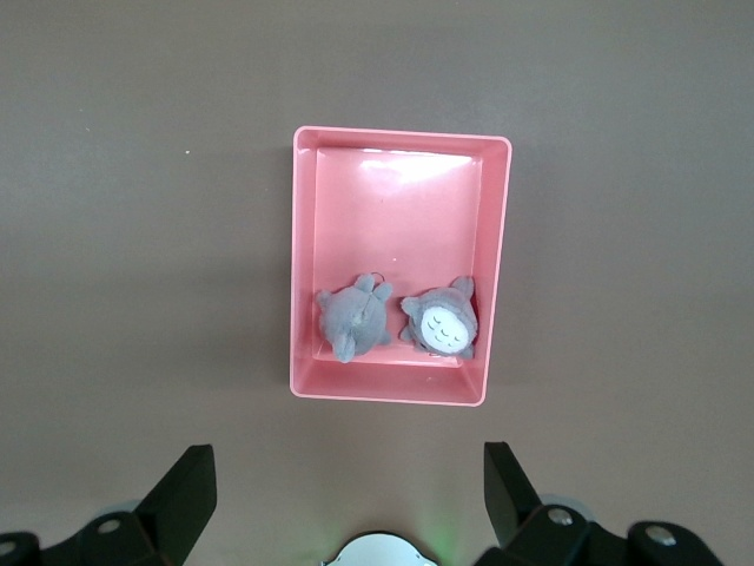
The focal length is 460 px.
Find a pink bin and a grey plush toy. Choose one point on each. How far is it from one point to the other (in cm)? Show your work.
Pink bin: at (404, 206), depth ≈ 60.8 cm
Grey plush toy: at (355, 317), depth ≈ 57.1 cm
Difference across the image ≈ 15.8 cm
Depth difference = 60.8 - 57.1 = 3.7 cm
Straight-line distance = √(difference across the image² + depth difference²) = √(15.8² + 3.7²) = 16.2 cm
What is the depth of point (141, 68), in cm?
57.6
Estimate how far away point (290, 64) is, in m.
0.572
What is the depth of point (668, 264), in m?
0.617
